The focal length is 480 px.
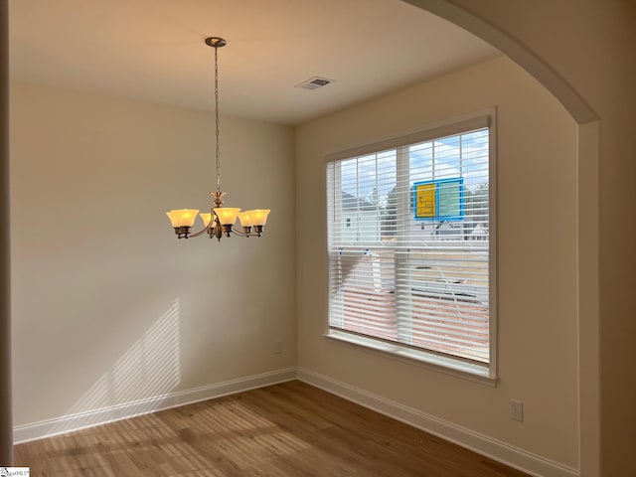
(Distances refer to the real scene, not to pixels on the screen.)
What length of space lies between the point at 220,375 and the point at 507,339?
2711mm

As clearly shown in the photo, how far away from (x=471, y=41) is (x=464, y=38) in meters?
0.08

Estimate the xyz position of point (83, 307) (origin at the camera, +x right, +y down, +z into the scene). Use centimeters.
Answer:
(-189, 56, 388)

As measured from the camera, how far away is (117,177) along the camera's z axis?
4039mm

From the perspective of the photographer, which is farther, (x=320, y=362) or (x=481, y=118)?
(x=320, y=362)

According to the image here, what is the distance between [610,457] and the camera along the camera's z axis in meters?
2.30

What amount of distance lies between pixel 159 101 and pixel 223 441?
285 centimetres

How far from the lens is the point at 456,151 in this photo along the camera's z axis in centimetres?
350

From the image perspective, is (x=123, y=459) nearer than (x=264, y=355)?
Yes

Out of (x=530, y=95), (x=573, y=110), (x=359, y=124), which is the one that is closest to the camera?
(x=573, y=110)

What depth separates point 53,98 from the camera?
147 inches

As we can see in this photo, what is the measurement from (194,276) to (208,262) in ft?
0.62

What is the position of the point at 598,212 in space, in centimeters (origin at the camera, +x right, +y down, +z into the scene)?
(133, -12, 226)

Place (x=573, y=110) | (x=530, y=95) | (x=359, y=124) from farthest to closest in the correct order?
1. (x=359, y=124)
2. (x=530, y=95)
3. (x=573, y=110)

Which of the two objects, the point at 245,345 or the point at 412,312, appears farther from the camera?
the point at 245,345

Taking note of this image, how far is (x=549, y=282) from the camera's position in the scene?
9.74ft

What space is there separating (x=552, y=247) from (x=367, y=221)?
5.54 feet

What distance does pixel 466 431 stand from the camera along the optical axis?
11.2 feet

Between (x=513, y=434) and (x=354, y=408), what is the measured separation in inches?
56.9

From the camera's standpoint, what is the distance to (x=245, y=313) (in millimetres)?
4797

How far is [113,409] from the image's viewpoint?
4016 millimetres

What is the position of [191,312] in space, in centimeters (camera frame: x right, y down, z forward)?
(-117, 69, 445)

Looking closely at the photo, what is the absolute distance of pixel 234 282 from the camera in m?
4.71
